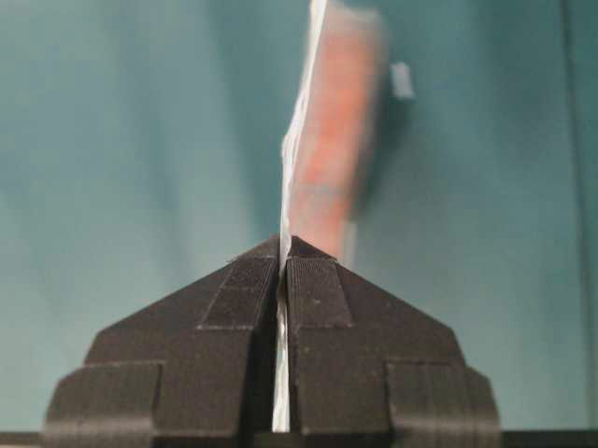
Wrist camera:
1. How far away does the bag at (327, 122) sit from the point where this was shot?
Around 34.1 cm.
2. Find the distance between point (250, 151) and the camera.
About 35.9 cm.
3. Give an estimate of the distance between the bag at (327, 122) and point (122, 228).
It's about 14.8 cm.
